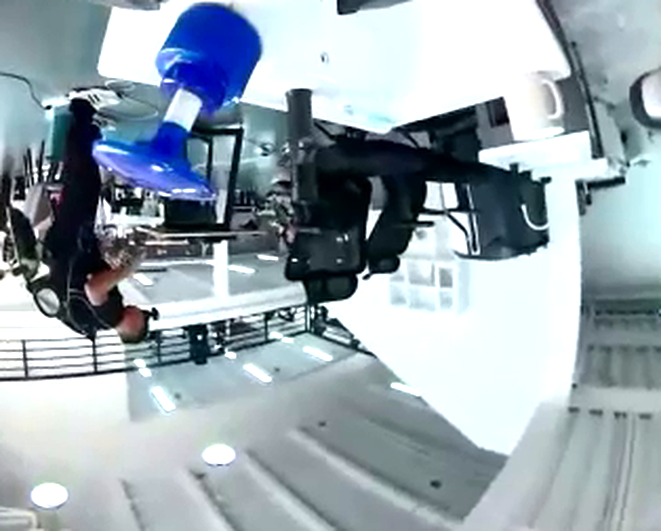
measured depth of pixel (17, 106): 3.8ft
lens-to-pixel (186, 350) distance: 21.0ft
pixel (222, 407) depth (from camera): 22.0ft
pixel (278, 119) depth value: 6.4ft
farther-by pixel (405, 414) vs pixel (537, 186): 19.1ft
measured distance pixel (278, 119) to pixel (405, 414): 26.2ft
